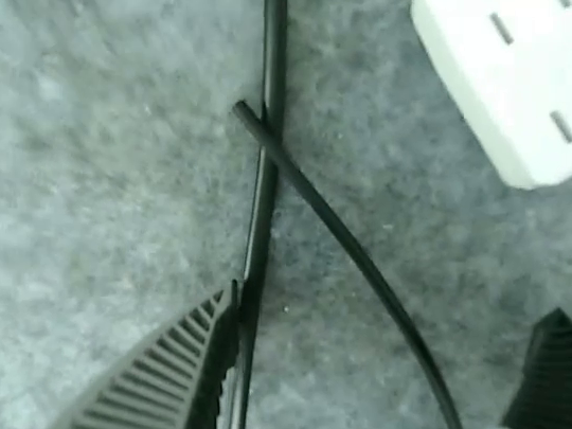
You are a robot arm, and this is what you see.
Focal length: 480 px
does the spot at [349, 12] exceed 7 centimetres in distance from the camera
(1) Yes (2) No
1

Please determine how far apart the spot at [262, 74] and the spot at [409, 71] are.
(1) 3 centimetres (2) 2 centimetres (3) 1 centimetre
1

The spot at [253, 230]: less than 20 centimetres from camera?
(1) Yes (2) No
1

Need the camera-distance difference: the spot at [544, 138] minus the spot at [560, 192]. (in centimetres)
-2 centimetres

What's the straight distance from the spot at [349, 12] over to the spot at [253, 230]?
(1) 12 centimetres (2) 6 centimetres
2

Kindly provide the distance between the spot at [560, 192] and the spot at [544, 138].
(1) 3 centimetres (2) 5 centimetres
1

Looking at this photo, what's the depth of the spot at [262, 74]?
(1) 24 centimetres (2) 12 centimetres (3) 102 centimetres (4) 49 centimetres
2

